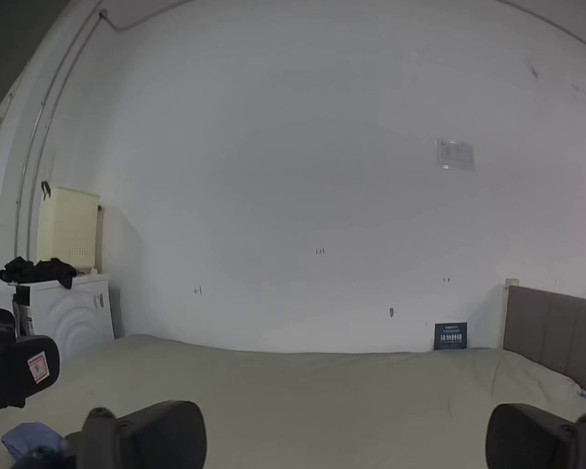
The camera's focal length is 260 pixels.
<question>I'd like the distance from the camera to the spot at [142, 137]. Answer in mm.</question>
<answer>about 1513 mm</answer>
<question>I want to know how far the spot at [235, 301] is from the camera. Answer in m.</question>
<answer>about 1.248 m</answer>
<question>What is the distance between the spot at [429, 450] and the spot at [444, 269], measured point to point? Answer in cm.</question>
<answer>about 88.6 cm</answer>
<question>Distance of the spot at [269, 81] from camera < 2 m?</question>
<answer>yep</answer>
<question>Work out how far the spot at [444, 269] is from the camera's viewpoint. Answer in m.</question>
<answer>about 1.065 m</answer>
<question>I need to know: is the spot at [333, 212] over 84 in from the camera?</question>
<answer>nope</answer>
